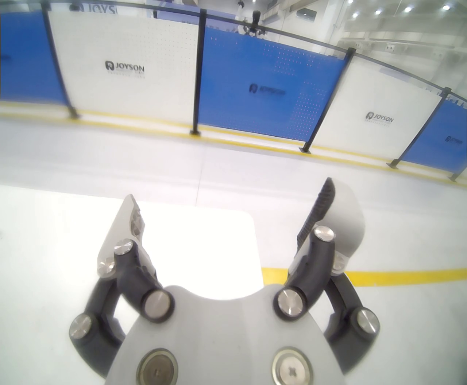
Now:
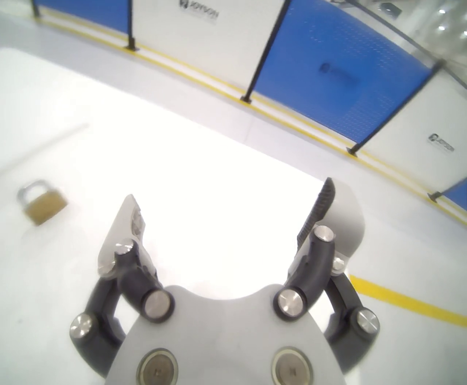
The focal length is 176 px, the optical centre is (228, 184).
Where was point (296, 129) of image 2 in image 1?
[249, 146]
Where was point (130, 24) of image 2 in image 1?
[66, 96]
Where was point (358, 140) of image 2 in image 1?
[306, 139]
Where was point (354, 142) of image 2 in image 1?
[304, 141]
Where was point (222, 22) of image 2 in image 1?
[150, 74]
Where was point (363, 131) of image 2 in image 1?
[309, 130]
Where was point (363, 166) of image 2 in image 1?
[319, 159]
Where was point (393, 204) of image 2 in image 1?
[357, 185]
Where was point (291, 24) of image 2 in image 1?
[211, 60]
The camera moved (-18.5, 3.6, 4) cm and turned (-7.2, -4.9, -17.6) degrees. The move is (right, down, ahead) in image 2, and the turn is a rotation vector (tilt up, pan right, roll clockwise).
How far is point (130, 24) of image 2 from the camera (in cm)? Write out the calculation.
Same point in image 1: (66, 96)
Lens distortion: too large to triangulate
Estimated depth ≈ 182.3 cm
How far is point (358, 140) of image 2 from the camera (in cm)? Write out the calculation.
Same point in image 1: (306, 139)
Lens distortion: too large to triangulate
Estimated depth ≈ 202.2 cm
